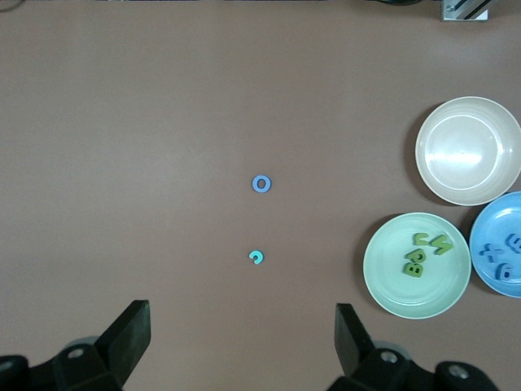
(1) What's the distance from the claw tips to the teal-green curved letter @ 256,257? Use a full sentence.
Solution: From the end effector fingertips to the teal-green curved letter @ 256,257 it is 43.7 cm.
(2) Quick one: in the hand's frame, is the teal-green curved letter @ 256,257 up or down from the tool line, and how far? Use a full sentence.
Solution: The up/down move of the end effector in its own frame that lines it up with the teal-green curved letter @ 256,257 is 8.7 cm down.
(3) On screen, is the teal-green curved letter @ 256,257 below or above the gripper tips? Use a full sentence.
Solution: In the camera image, the teal-green curved letter @ 256,257 is above the gripper tips.
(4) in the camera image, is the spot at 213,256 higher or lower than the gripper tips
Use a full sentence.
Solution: The spot at 213,256 is higher in the camera image.
